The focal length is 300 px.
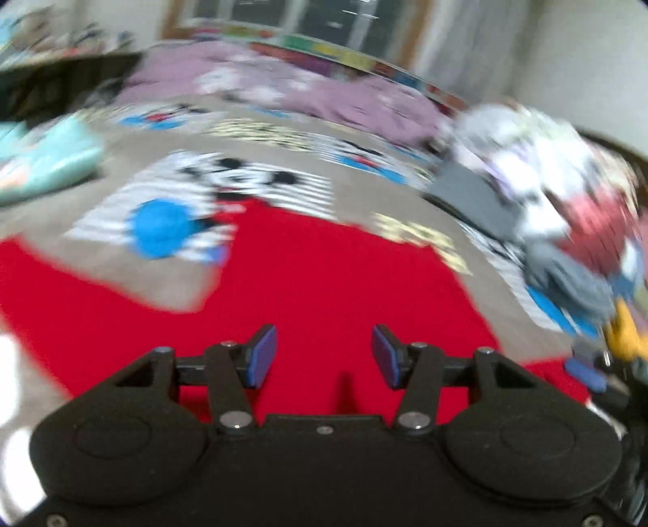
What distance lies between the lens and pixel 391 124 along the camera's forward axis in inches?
52.60

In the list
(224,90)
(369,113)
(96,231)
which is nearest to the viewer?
(96,231)

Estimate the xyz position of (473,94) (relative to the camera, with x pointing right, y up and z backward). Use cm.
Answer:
(94.9, 107.1, -155.6)

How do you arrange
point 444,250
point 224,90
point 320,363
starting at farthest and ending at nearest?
point 224,90
point 444,250
point 320,363

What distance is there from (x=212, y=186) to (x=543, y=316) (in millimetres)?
546

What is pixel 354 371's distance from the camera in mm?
212

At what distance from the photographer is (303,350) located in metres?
0.216

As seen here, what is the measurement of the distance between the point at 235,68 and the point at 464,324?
4.765 ft

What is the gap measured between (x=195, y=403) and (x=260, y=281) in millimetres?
128

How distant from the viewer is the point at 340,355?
222mm

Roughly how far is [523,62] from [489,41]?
335mm

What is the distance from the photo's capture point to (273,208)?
386mm

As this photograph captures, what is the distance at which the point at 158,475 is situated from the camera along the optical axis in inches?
1.49

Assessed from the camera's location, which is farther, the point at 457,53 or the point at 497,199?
the point at 457,53

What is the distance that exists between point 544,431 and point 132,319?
0.229 meters

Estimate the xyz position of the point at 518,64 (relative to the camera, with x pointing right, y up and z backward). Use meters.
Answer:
(1.306, 1.333, -1.408)

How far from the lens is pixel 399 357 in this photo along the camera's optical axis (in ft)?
0.334

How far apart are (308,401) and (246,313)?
0.084m

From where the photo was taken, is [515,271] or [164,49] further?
[164,49]

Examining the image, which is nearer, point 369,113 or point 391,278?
point 391,278

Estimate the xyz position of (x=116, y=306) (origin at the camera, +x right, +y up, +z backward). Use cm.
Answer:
(-15.3, -3.3, -18.1)

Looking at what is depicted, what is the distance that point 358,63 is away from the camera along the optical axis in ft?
4.780

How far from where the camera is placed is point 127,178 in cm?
35.0
